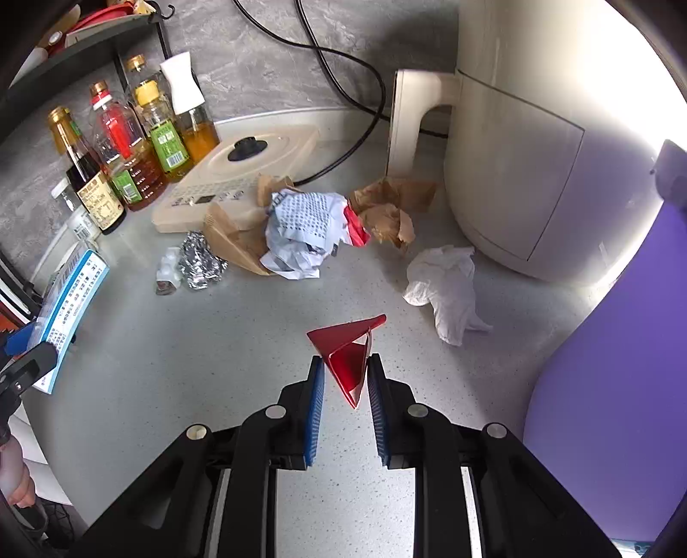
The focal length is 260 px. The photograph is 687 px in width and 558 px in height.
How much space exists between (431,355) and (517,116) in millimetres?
157

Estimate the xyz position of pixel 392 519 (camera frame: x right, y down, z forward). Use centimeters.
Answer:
(2.7, 12.5, 10.5)

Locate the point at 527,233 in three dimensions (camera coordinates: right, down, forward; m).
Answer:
(0.126, -0.042, 0.146)

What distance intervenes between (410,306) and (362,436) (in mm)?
92

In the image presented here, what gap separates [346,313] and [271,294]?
0.197 ft

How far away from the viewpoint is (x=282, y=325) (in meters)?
0.18

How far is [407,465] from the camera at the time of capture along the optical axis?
64 mm

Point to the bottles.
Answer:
[132, 142]

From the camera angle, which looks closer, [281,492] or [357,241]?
[281,492]

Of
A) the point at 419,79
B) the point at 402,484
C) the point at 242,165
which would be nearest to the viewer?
the point at 402,484

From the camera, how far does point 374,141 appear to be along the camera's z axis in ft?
1.07

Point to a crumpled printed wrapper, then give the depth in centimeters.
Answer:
(304, 236), 14.3 centimeters

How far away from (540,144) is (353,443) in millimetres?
202

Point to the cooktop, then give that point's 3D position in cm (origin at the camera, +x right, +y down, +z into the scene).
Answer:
[240, 168], at (-12.3, -15.1, 27.1)

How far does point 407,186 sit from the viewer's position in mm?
211

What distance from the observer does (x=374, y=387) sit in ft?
0.31

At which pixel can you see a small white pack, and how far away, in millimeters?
[169, 268], 196 millimeters

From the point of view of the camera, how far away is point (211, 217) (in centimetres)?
16.1

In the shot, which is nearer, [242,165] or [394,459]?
[394,459]

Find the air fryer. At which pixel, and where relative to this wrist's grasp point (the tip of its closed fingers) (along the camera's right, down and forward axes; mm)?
(515, 150), offset (101, -122, -15)

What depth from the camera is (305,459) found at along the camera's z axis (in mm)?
65

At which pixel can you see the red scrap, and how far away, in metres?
(348, 352), 0.119 metres

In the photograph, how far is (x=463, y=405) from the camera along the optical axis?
0.14 meters
